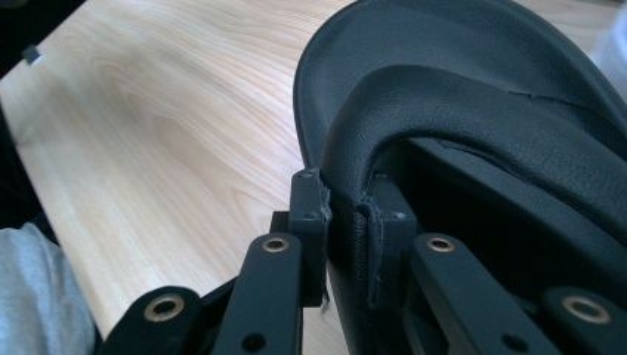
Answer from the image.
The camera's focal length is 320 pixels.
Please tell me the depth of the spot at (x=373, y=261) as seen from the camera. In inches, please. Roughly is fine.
3 in
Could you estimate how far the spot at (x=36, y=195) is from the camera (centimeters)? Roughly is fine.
33 cm
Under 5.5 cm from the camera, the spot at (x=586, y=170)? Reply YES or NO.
NO
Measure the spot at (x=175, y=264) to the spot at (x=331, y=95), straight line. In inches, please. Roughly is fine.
6 in
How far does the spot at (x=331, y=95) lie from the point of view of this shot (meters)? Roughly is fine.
0.15 m
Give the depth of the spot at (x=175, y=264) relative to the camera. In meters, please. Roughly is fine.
0.22 m
